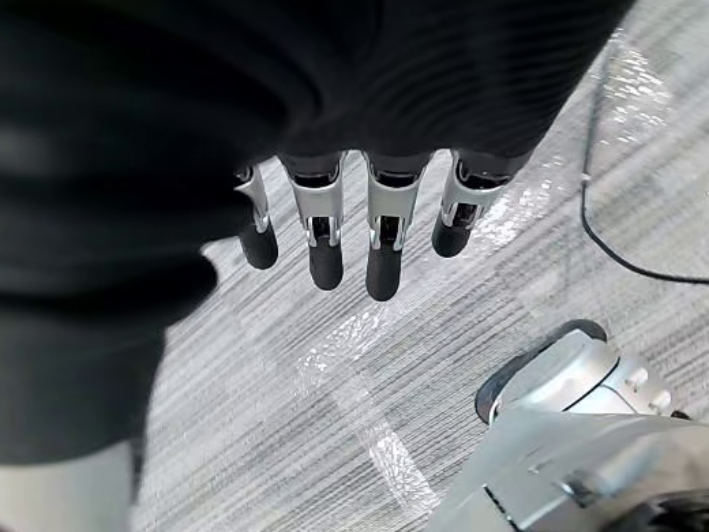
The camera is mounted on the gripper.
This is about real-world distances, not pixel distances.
Operator: Quick check: how far is the spot at pixel x=302, y=396 from the spot at pixel x=303, y=452? Use a full sentence.
Robot: The spot at pixel x=302, y=396 and the spot at pixel x=303, y=452 sit about 8.8 centimeters from each other.
Operator: The spot at pixel x=679, y=437 vs the spot at pixel x=302, y=396: is the first one nearer the camera?
Robot: yes
Operator: ok so the spot at pixel x=393, y=182 and the spot at pixel x=303, y=452, which one is further away from the camera in this shot
Use a full sentence.
Robot: Looking at the spot at pixel x=393, y=182 and the spot at pixel x=303, y=452, the one further back is the spot at pixel x=303, y=452.
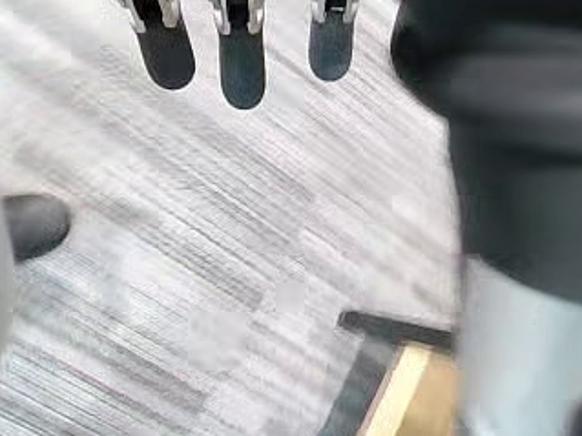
Operator: Quick check: how far is the spot at pixel x=482, y=371 from the spot at pixel x=57, y=405? Use a full sentence.
Robot: The spot at pixel x=482, y=371 and the spot at pixel x=57, y=405 sit about 53.4 centimeters from each other.
Operator: The spot at pixel x=520, y=79 vs the spot at pixel x=298, y=155: is the first one nearer the camera?
Robot: yes
Operator: ok so the spot at pixel x=57, y=405 and the spot at pixel x=367, y=192, which one is further away from the camera in this shot
Use a full sentence.
Robot: Looking at the spot at pixel x=57, y=405 and the spot at pixel x=367, y=192, the one further back is the spot at pixel x=367, y=192.
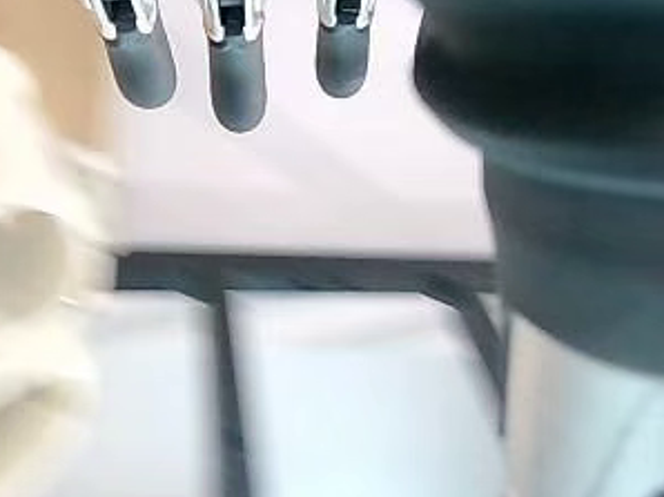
Operator: Quick check: how far is the spot at pixel x=649, y=159 from the spot at pixel x=535, y=413? Use a full sentence.
Robot: The spot at pixel x=649, y=159 and the spot at pixel x=535, y=413 sit about 3.3 centimeters from each other.
Operator: The spot at pixel x=535, y=413 vs the spot at pixel x=549, y=50: is the first one nearer the camera?
Robot: no
